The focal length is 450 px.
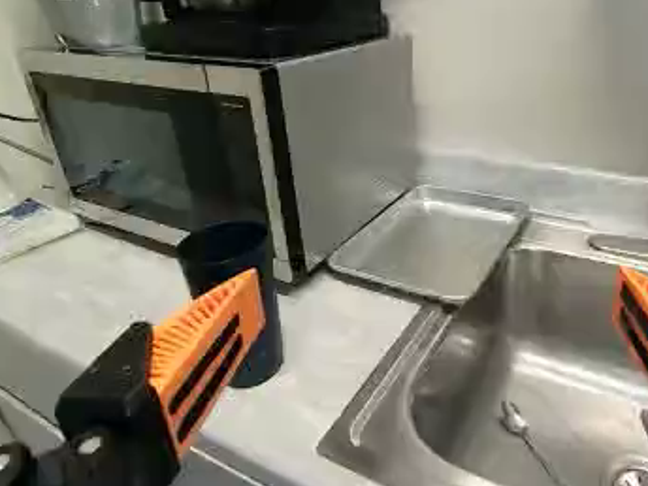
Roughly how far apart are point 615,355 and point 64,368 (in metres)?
0.775

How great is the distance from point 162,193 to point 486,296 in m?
0.505

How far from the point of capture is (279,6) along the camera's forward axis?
641mm

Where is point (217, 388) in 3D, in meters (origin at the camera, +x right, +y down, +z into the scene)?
(-0.033, 0.047, 0.170)

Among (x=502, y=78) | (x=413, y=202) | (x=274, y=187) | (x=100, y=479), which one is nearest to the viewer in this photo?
(x=100, y=479)

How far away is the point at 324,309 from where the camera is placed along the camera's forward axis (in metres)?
0.646

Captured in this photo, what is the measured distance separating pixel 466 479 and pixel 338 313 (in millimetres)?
271

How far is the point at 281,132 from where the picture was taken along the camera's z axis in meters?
0.562

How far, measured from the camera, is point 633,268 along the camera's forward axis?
612 millimetres

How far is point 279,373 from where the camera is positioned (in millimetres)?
564

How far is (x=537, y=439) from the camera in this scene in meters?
0.649

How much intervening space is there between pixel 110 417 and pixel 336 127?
56.0 cm

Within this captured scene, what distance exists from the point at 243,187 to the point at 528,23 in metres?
0.535

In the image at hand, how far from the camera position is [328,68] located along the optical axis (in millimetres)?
599

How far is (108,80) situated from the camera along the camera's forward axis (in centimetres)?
68.6

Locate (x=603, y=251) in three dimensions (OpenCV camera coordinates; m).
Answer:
(0.445, 0.020, 0.654)

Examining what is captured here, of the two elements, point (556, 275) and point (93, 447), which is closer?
point (93, 447)

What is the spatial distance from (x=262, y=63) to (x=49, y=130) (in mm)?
475

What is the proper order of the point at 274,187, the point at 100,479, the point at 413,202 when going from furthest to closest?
the point at 413,202 > the point at 274,187 > the point at 100,479

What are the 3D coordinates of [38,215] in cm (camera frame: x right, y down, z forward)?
(-49.2, -5.7, 93.6)

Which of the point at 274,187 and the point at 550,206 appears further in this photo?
the point at 550,206

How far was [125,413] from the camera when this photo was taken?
0.128 metres

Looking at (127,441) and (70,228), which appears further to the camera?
(70,228)
